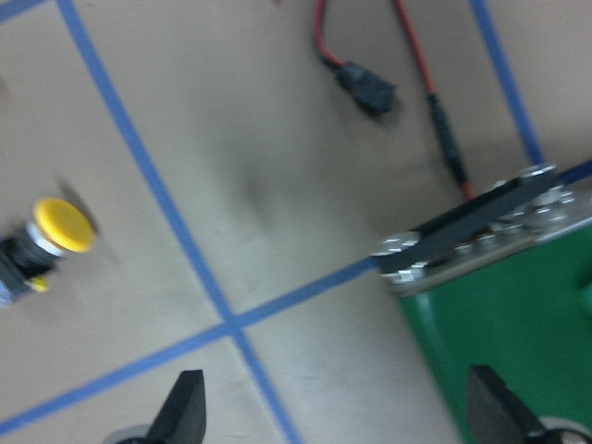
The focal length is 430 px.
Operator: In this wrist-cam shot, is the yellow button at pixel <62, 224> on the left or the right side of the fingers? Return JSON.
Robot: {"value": "left"}
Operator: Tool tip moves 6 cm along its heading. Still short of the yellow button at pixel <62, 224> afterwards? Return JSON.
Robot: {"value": true}
